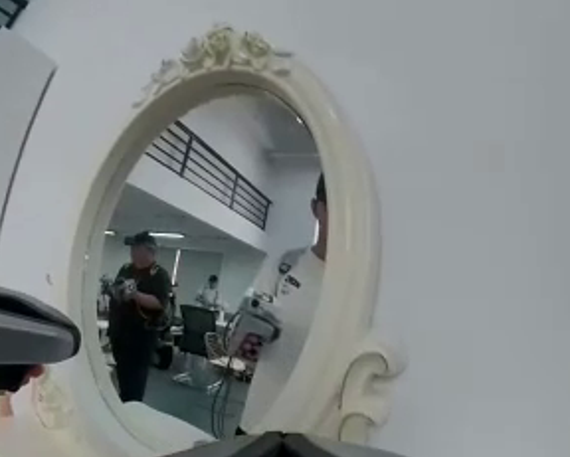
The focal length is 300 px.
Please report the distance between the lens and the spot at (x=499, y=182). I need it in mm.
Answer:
270 mm
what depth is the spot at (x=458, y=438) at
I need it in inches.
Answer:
8.3 in
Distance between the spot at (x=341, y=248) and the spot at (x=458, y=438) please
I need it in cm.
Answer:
21.7 cm
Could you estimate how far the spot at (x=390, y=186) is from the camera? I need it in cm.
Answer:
30.3 cm
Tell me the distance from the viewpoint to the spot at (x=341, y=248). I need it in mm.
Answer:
293 mm
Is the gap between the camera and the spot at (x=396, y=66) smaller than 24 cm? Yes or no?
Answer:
no
